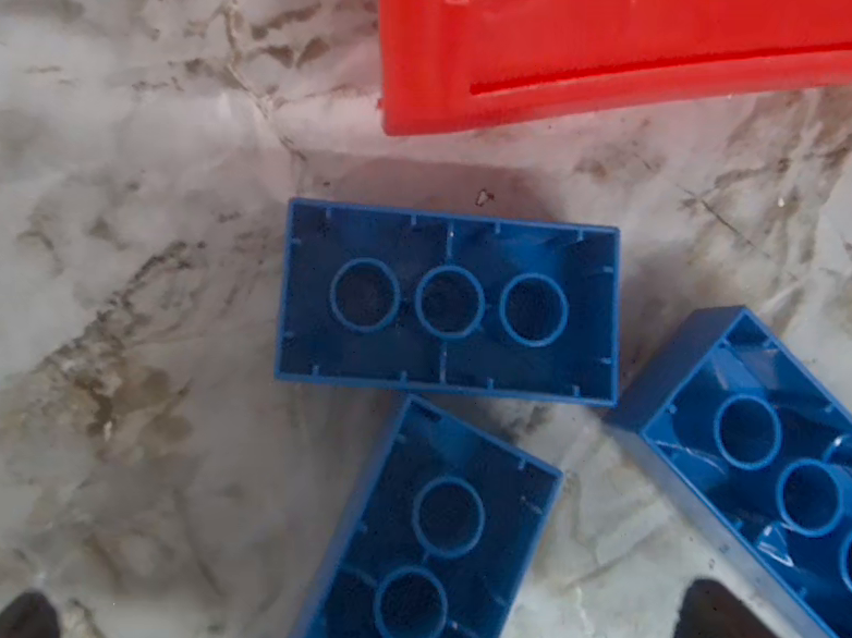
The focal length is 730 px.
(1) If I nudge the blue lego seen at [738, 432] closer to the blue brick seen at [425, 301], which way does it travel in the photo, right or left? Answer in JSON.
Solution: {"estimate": "left"}
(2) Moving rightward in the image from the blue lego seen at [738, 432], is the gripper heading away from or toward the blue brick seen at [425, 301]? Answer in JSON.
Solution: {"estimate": "away from"}
